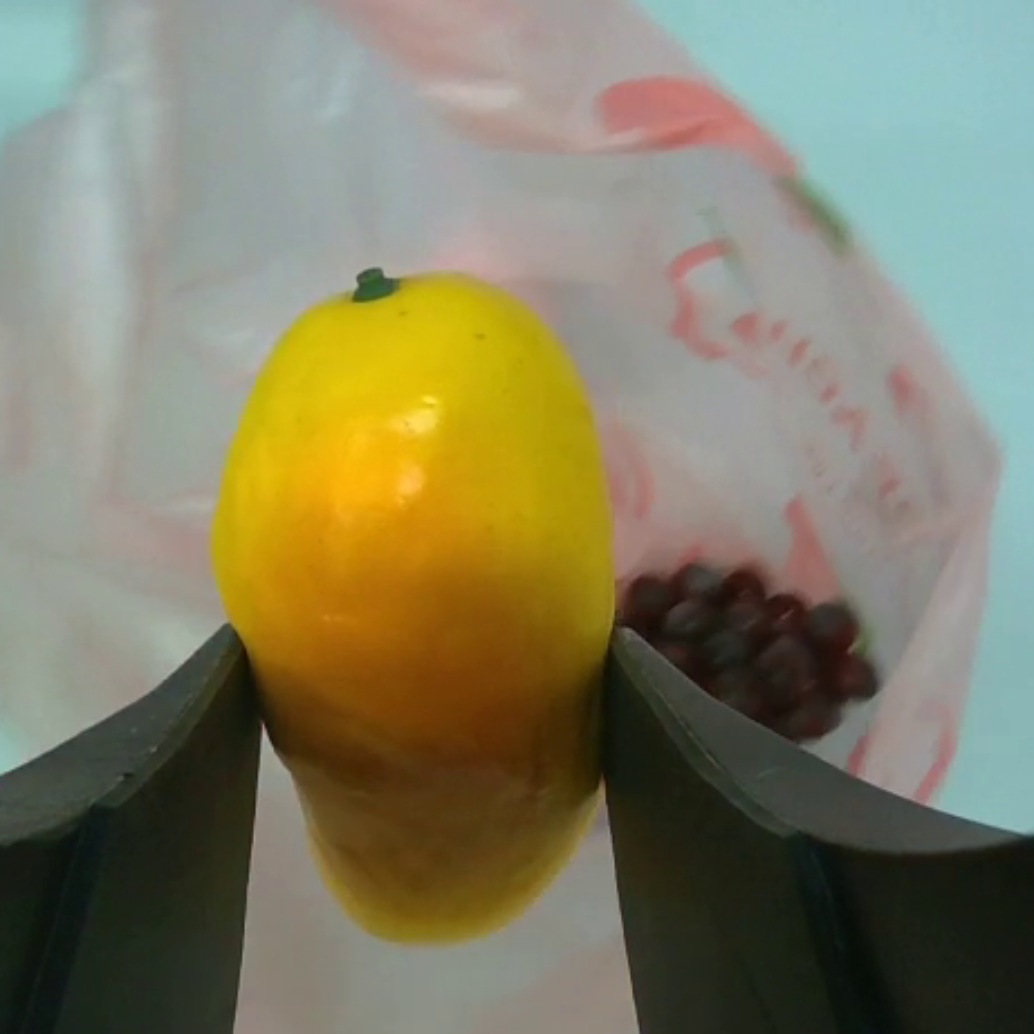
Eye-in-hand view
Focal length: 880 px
**Question:** What width must the gripper clear to close on the orange-yellow mango? Measure in inches. Answer in a sentence.
**Answer:** I'd estimate 2.2 in.

**Question:** What's the overall length of the orange-yellow mango? Measure in inches. Tell me briefly.
**Answer:** 4.2 in or so.

**Question:** From this vantage point, how far off is the orange-yellow mango? Measure in inches. Answer in a sentence.
**Answer:** Its depth is about 4.4 in.

**Question:** Length of the straight line joining the plastic bag at (772, 294) and the orange-yellow mango at (416, 608)? Measure in inches. Tell me briefly.
**Answer:** Close to 16.3 in.

